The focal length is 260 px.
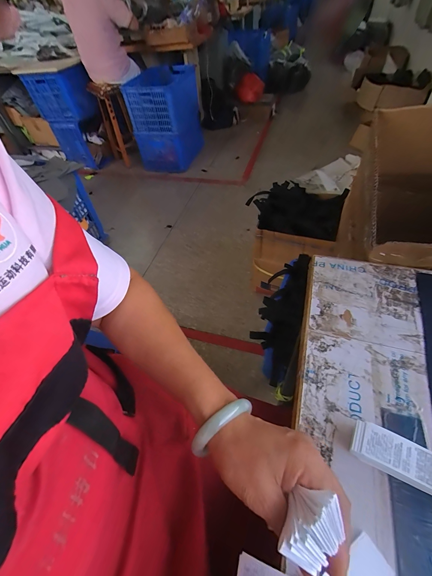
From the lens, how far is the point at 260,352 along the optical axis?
45.36 inches

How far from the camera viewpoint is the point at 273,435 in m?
0.217

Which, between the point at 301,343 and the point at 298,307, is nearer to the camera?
the point at 301,343

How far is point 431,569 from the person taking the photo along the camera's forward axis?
21.3 centimetres

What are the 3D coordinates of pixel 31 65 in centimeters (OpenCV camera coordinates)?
(-138.2, -166.8, 193.8)

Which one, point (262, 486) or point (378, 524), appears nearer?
point (262, 486)

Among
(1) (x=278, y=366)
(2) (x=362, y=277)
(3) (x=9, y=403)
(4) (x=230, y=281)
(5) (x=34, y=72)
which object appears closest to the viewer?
(3) (x=9, y=403)

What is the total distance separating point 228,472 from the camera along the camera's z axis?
21.3 centimetres

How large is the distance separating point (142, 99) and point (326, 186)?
1431 millimetres

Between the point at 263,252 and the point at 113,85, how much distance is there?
69.59 inches

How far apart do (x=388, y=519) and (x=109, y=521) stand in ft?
0.823

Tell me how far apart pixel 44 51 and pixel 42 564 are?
113.18 inches

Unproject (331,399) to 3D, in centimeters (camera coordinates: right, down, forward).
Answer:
(13.7, 13.2, 30.4)

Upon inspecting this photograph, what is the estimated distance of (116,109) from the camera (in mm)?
2086

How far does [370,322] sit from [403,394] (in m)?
0.099

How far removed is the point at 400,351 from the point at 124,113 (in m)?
2.515

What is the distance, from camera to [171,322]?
1.039ft

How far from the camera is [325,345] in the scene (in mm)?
347

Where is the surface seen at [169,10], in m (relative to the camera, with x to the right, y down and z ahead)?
(-0.347, -2.086, 1.944)

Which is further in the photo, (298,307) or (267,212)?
(267,212)

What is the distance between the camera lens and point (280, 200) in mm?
1124

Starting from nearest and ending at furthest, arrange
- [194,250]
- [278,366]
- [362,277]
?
[362,277]
[278,366]
[194,250]

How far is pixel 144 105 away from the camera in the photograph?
6.025ft
